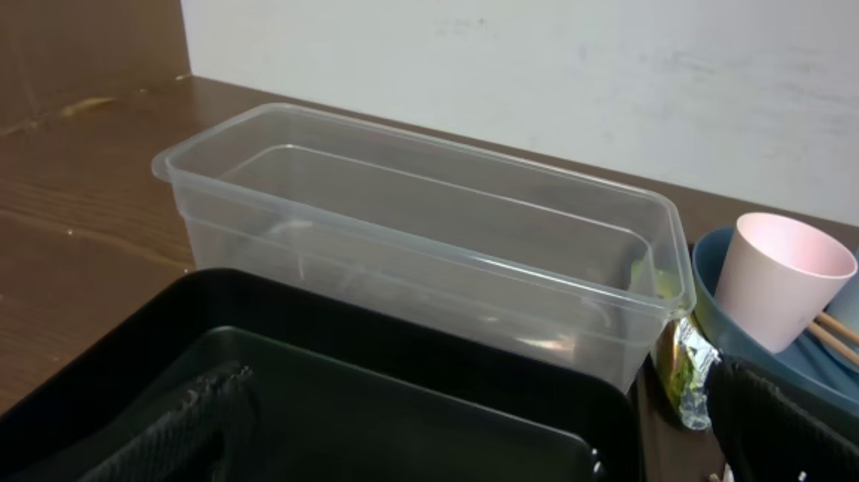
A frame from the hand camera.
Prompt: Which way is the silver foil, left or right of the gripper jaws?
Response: right

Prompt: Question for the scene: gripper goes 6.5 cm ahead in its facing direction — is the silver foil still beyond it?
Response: yes

